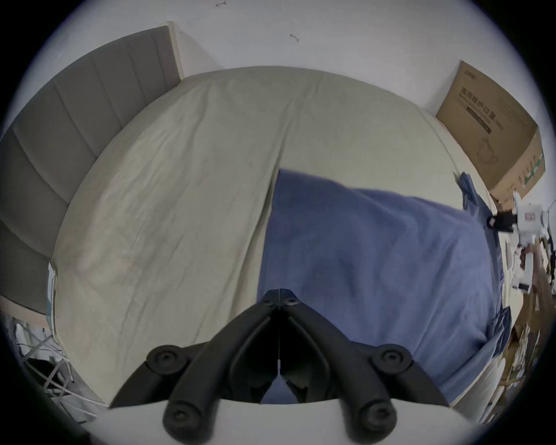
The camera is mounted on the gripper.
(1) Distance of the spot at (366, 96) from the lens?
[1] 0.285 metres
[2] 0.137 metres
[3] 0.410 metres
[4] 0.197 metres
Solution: [3] 0.410 metres
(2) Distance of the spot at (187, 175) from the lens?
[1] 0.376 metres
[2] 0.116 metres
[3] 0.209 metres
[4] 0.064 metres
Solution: [3] 0.209 metres
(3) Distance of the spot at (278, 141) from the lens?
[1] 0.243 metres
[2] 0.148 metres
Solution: [1] 0.243 metres
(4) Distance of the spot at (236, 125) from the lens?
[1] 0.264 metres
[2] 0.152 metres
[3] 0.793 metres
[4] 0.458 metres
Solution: [1] 0.264 metres
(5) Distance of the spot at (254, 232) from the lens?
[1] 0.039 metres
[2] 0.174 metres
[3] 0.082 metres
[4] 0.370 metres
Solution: [2] 0.174 metres
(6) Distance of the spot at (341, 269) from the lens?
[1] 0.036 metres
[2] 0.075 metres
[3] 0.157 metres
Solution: [3] 0.157 metres
